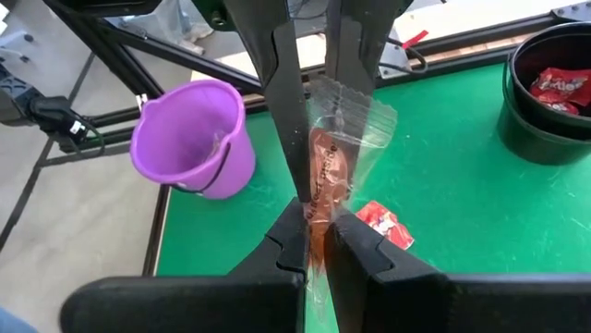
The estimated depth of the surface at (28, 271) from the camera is 1536mm.
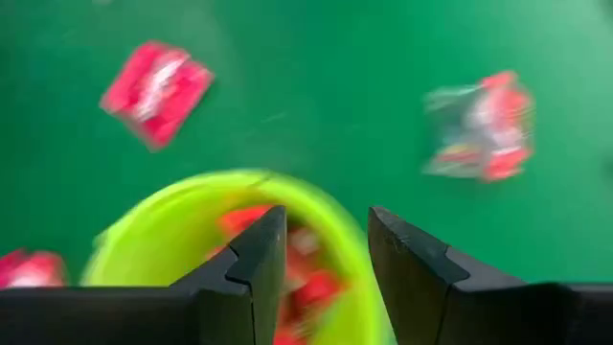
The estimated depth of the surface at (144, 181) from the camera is 283mm.
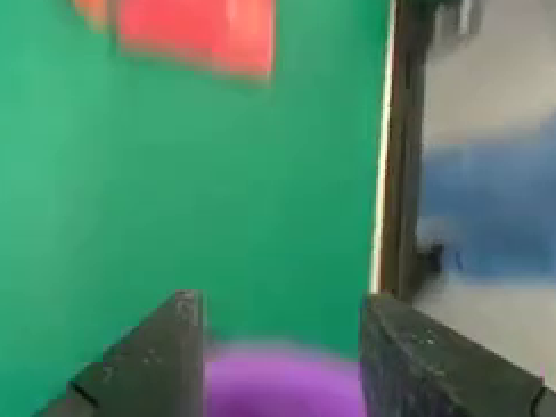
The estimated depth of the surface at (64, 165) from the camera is 320mm.
